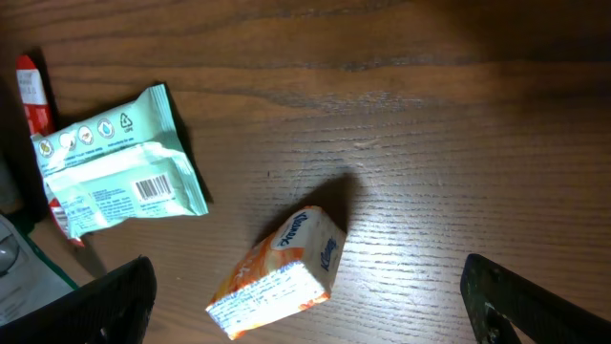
gap fingertips the barcode at <154, 187> - 146 mm.
the teal packet distance from fingertips - 167 mm.
side offset from the fingertips to the orange pocket tissue pack - Left by 10 mm.
approach-axis distance from fingertips to the orange pocket tissue pack - 36 mm.
